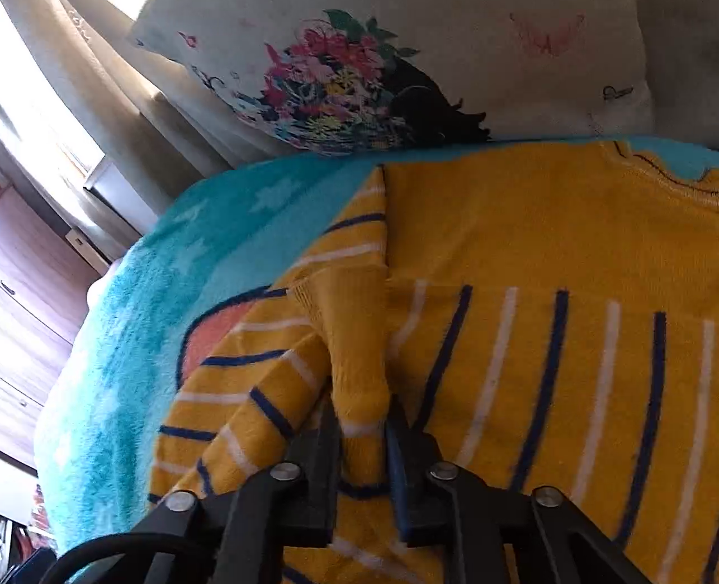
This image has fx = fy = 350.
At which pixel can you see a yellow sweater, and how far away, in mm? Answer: <557, 275>, 125mm
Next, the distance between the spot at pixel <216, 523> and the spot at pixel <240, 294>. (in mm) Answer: about 191mm
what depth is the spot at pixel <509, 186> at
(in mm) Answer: about 164mm
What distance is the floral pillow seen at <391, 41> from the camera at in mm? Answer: about 146mm
